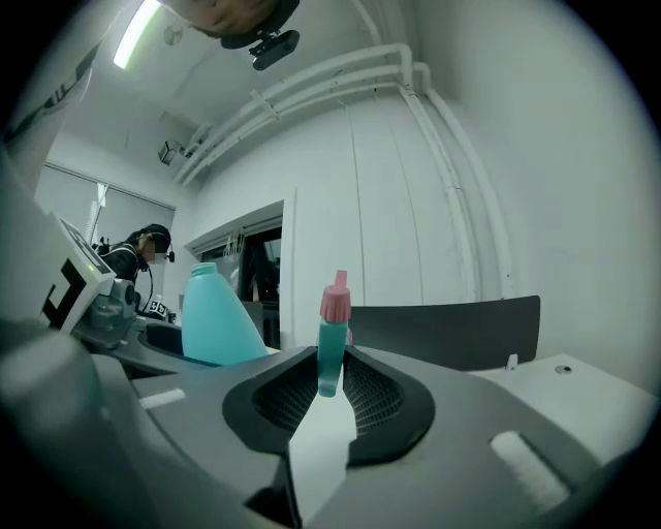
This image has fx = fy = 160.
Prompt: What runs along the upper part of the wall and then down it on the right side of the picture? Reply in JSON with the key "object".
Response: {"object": "white pipes"}

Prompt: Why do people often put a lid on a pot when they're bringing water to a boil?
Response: A lid traps heat and steam, so the water boils faster and uses less energy.

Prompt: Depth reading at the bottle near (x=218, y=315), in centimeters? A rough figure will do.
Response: Looks like 11 cm.

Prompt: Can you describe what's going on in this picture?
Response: This is a wide, fisheye view of a white room with pipes running along the ceiling and down the wall. A gripper is in the foreground, with a small pink-topped teal object between its jaws and a larger teal bottle shape behind it to the left. A person in a dark cap is in the background, and part of another person's head shows at the top edge.

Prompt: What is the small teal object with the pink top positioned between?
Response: It is between the dark, ridged jaws of the gripper.

